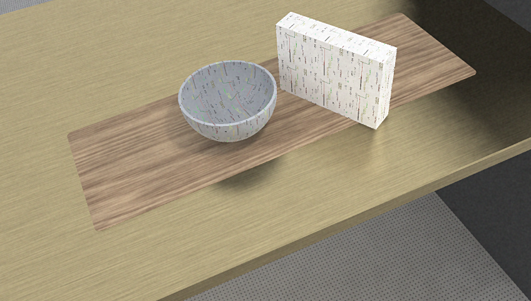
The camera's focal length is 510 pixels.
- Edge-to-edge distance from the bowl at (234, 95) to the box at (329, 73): 0.037 metres
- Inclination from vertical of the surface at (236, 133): 13 deg
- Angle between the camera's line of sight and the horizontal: 47 deg
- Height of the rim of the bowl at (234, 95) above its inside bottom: 0.063 metres
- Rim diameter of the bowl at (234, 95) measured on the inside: 0.132 metres
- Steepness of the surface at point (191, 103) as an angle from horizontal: 65 deg
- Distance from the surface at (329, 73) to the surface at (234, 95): 0.154 metres
